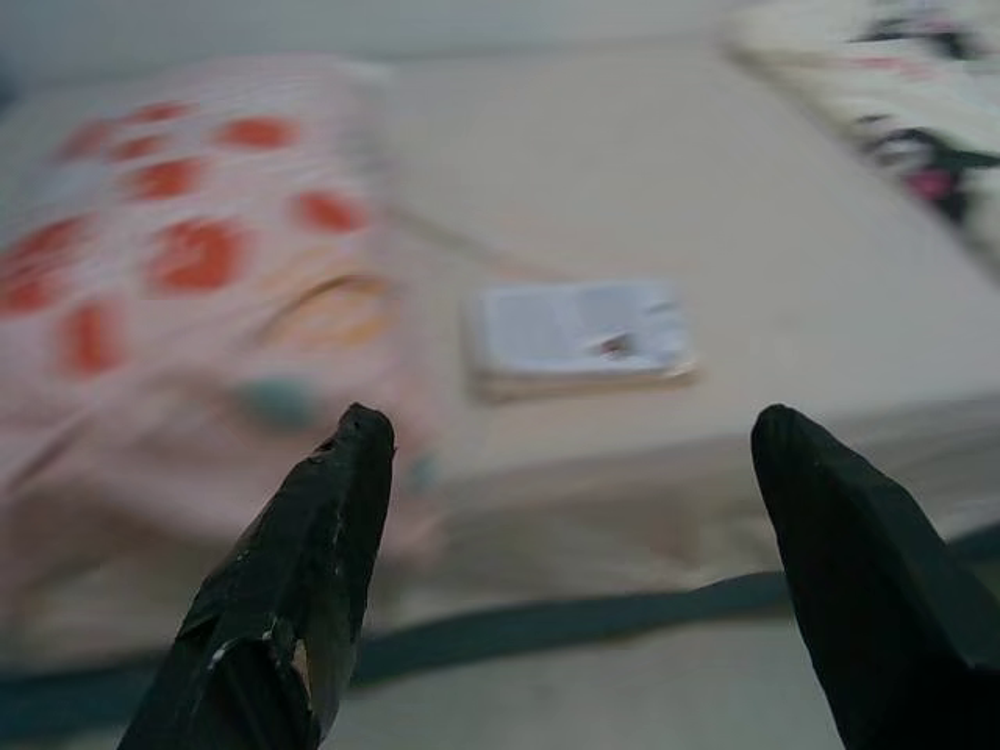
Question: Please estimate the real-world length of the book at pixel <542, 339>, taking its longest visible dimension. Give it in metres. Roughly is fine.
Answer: Around 0.20 m, longest side.

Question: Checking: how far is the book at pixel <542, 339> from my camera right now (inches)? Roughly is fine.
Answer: Maybe 23 in.

